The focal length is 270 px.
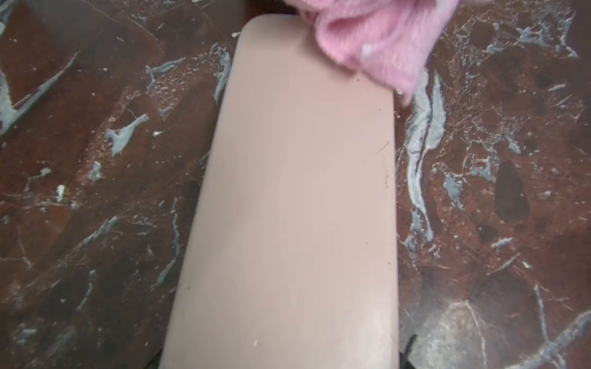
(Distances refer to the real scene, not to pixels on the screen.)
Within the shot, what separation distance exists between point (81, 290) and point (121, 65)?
0.12 meters

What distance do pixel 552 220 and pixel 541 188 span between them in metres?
0.01

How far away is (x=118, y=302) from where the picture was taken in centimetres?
10.5

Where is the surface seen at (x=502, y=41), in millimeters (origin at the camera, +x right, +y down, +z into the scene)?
(119, -77, 171)

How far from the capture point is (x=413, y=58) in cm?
11.1

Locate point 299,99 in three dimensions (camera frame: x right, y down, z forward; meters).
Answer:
(0.001, -0.030, 0.105)

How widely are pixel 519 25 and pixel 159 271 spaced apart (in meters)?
0.24

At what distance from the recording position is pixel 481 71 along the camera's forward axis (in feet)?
0.53

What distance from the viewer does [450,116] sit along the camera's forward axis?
0.487ft

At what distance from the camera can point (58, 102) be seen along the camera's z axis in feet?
0.47

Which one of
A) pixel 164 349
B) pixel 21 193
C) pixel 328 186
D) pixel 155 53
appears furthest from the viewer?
pixel 155 53

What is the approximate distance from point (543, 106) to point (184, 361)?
0.646 ft

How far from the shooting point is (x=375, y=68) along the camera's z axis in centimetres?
11.0

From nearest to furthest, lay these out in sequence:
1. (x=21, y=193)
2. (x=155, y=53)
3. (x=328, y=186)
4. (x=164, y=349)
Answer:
(x=164, y=349) → (x=328, y=186) → (x=21, y=193) → (x=155, y=53)

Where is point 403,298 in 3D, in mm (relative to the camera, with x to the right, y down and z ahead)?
(44, 44, 112)

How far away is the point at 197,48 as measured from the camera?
16.1 cm

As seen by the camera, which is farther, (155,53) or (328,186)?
(155,53)

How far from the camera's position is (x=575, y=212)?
0.428 feet

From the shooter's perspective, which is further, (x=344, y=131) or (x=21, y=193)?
(x=21, y=193)

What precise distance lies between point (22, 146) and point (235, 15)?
138 mm

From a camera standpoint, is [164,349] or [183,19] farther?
[183,19]

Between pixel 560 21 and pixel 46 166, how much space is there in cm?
29.8

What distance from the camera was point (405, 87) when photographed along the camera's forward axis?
0.368 ft
